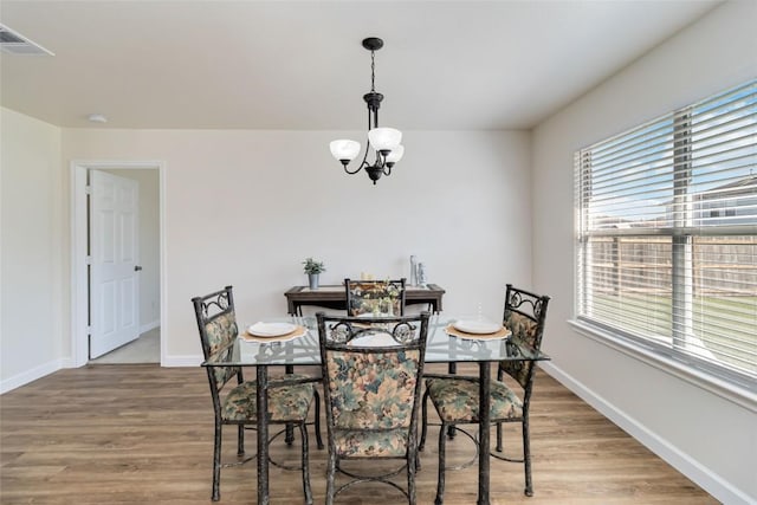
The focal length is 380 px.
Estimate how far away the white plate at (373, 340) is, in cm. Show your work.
Endpoints: (347, 344), (400, 344)
True size ≈ 27.1 cm
Size in pixels = 400 - 347 = 53 px
Distance from the camera = focal length * true size / size in pixels = 380 * 27.1 / 53 = 194.3 cm
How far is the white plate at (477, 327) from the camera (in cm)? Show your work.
Endpoints: (452, 326), (502, 326)
True size ≈ 29.3 cm
Size in pixels = 502 - 452 = 50 px
Distance from the camera = focal length * true size / size in pixels = 380 * 29.3 / 50 = 222.7 cm
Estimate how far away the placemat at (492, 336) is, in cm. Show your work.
Endpoints: (445, 332), (510, 334)
True size ≈ 36.3 cm
Size in pixels = sqrt((510 - 445)^2 + (334 - 332)^2) = 65 px
Distance from the camera = focal length * true size / size in pixels = 380 * 36.3 / 65 = 212.2 cm
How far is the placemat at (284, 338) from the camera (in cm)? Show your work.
Endpoints: (242, 338), (308, 332)
True size ≈ 37.3 cm
Size in pixels = sqrt((308 - 242)^2 + (338 - 332)^2) = 66 px
Distance from the camera = focal length * true size / size in pixels = 380 * 37.3 / 66 = 214.8 cm
